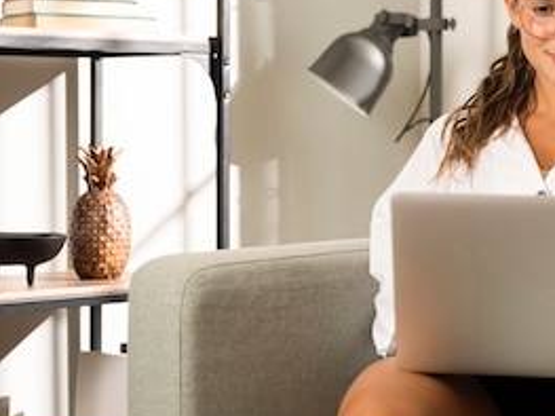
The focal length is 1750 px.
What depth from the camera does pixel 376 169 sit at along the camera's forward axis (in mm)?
4239

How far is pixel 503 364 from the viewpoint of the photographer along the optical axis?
6.94 feet

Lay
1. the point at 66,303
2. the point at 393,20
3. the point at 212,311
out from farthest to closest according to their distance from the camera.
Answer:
the point at 393,20
the point at 66,303
the point at 212,311

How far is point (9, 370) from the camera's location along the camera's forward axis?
357cm

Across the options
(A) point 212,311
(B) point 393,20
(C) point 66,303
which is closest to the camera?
(A) point 212,311

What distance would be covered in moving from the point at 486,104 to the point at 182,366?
0.57 metres

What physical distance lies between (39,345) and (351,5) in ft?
3.75

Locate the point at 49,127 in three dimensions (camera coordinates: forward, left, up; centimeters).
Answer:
(362, 47, 16)

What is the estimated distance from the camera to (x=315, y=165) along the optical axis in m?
4.10

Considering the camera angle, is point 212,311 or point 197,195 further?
point 197,195

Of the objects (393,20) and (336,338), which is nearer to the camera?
(336,338)

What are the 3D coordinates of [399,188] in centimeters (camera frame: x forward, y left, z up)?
(253, -18, 3)

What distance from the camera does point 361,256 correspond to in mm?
2619

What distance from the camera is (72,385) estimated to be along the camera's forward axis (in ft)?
12.0

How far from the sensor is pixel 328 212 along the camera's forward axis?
4141 mm

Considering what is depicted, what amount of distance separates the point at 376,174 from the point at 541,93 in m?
1.75

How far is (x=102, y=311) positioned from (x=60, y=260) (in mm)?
148

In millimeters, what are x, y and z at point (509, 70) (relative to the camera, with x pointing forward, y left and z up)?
(2534, -339, 200)

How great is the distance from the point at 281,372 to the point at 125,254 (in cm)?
92

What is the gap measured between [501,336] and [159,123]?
182 centimetres

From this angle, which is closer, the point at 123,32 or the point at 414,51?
the point at 123,32

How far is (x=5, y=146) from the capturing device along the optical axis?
11.6ft

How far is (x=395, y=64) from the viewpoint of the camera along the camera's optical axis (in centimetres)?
426
